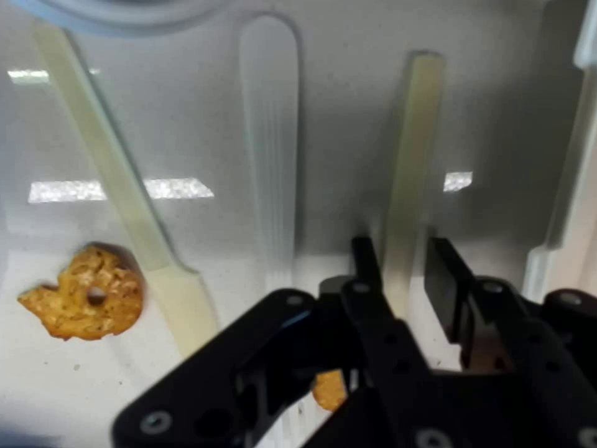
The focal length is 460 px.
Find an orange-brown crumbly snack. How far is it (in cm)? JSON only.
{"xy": [79, 313], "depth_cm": 16.1}
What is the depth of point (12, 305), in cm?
16.2
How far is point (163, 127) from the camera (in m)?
0.141
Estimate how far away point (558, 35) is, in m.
0.143
